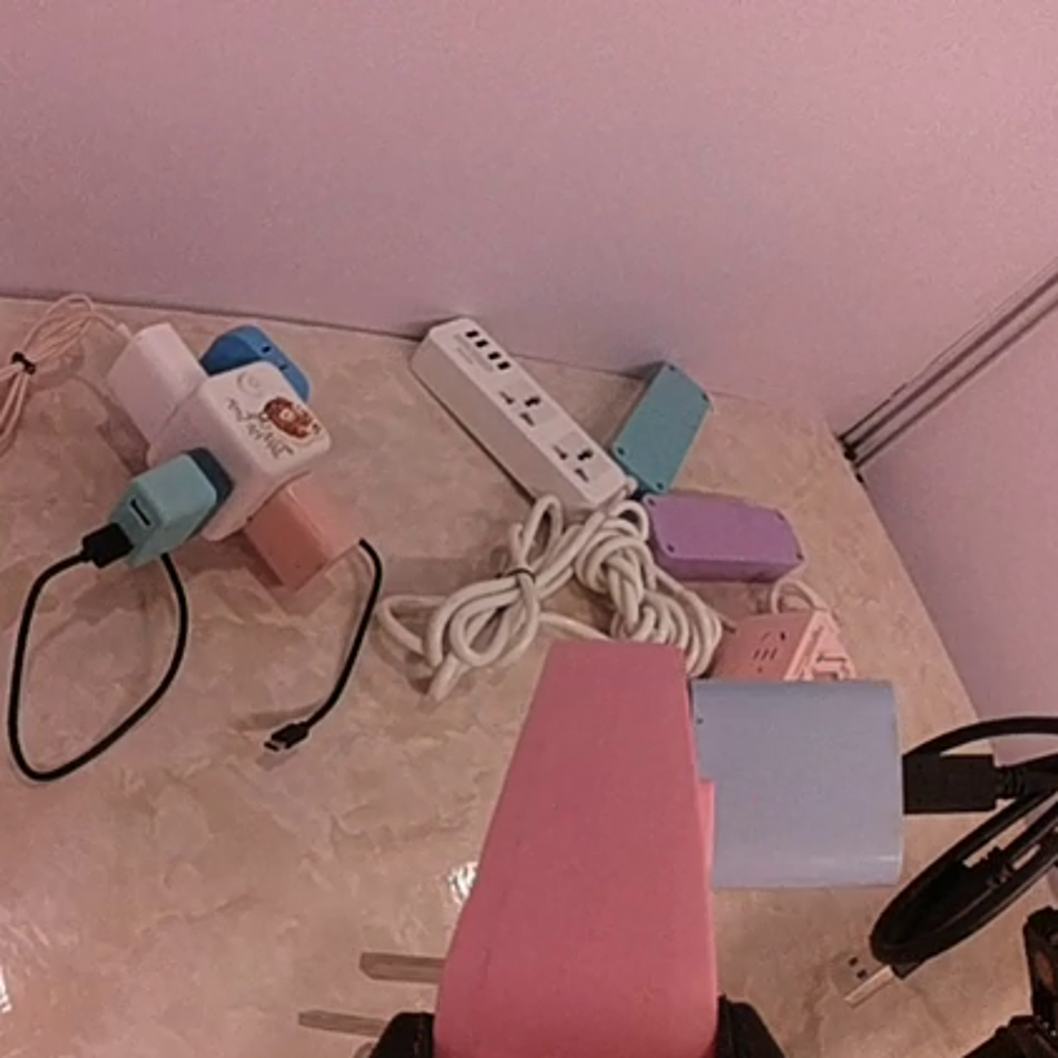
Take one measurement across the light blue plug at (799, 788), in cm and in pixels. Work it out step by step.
Actual size ≈ 4.1 cm
Edge pixels: (795, 683), (803, 889)
Size in the image = √((803 − 795)² + (889 − 683)²) = 206 px
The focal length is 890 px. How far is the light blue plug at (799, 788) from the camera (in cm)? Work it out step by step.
Distance from the camera = focal length × actual size / size in the image = 890 × 4.1 / 206 = 17.7 cm
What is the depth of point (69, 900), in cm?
29.8
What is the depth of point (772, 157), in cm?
53.0
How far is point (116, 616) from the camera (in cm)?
37.0
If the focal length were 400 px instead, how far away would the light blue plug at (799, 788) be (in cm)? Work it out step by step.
Distance from the camera = focal length × actual size / size in the image = 400 × 4.1 / 206 = 8.0 cm
